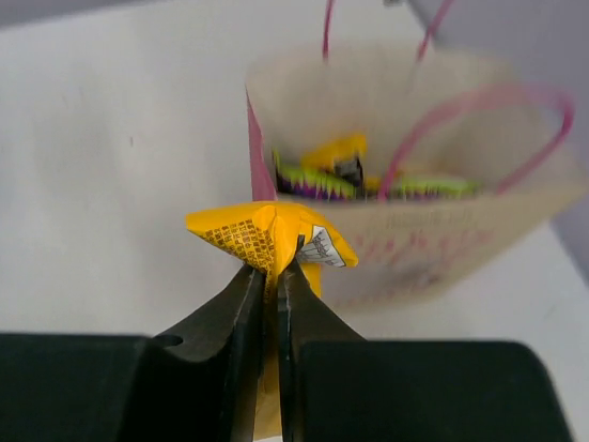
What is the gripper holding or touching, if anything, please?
The gripper is holding a shiny yellow wrapper or packet between its black fingers.
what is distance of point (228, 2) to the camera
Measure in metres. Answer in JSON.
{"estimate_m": 0.643}
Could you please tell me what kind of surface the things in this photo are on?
A plain white surface
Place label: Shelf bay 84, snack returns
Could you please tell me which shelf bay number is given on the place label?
The label gives shelf bay 84.
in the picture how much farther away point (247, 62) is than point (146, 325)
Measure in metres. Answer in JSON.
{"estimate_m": 0.140}
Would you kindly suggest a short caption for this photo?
Robot gripper with a yellow wrapper near an open bag
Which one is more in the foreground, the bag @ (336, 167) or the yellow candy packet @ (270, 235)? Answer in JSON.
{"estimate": "yellow candy packet"}
